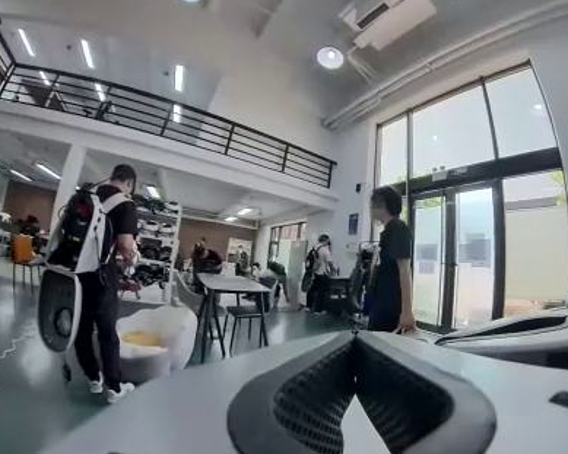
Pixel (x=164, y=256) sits 376 cm from the camera.
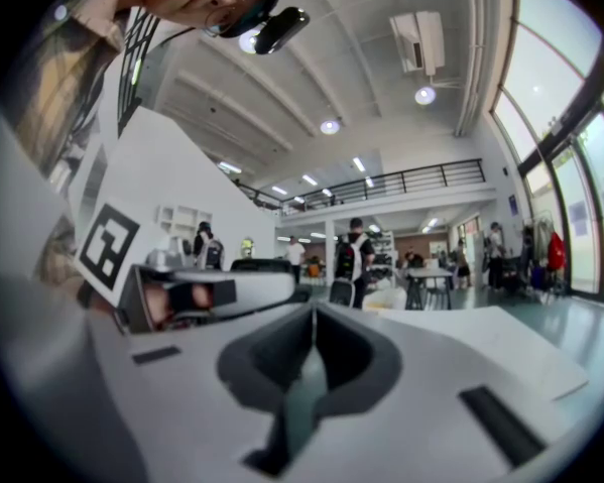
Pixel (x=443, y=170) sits 298 cm from the camera.
